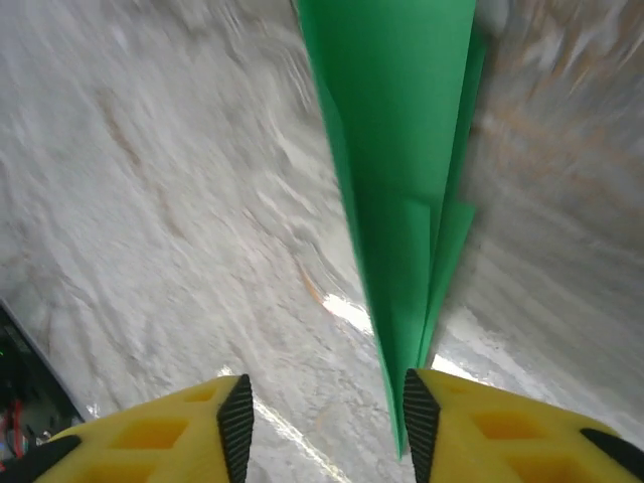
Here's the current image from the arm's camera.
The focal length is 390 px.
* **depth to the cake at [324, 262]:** no cake in view
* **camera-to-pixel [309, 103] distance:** 15 centimetres
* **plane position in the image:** [403, 151]
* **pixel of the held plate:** not visible
